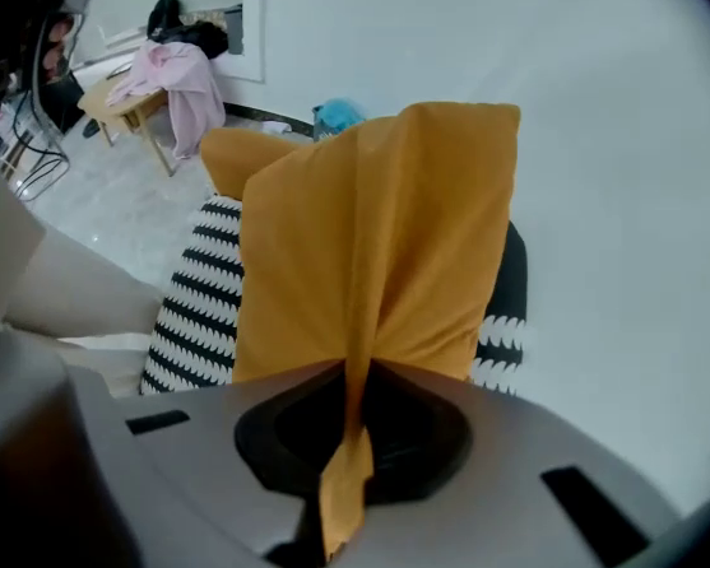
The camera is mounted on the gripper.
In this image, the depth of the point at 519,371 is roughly 19 cm.
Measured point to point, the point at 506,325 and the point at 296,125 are 116 cm apart.
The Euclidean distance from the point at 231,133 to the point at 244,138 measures 4 cm.
